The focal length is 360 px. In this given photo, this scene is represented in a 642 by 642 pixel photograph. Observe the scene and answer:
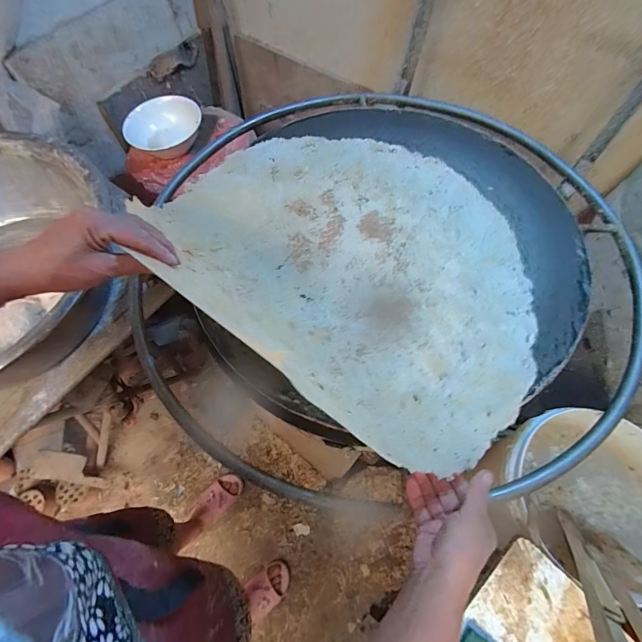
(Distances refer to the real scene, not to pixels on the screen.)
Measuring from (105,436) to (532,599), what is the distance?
3.925ft

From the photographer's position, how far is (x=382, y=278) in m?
0.550

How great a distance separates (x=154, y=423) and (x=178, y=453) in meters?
0.153

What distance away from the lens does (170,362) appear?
1350mm

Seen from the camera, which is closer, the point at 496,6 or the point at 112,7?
the point at 496,6

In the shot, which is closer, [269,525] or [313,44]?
[313,44]

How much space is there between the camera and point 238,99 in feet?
4.142

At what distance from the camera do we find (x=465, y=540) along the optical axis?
33.1 centimetres

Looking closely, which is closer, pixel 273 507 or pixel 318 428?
pixel 318 428

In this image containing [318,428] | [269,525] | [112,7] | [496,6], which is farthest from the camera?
[269,525]

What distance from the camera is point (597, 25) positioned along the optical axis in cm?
63.4

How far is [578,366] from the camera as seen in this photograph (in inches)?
34.54

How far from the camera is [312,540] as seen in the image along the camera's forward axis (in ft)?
3.748

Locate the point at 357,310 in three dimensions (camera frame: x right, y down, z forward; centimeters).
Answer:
(5.4, -1.5, 52.9)

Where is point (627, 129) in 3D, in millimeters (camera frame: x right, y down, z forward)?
(646, -403, 751)

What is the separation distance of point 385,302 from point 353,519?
71.6 cm

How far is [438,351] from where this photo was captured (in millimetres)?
501

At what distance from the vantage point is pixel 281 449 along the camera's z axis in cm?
125.6

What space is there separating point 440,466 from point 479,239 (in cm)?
37.4

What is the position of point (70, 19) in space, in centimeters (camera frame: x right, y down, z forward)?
(-61.9, -74.3, 87.7)

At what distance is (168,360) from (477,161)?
120.0 cm

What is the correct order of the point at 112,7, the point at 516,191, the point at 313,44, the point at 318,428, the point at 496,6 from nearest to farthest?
the point at 318,428 → the point at 516,191 → the point at 496,6 → the point at 112,7 → the point at 313,44

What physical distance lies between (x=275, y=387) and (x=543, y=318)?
401 millimetres
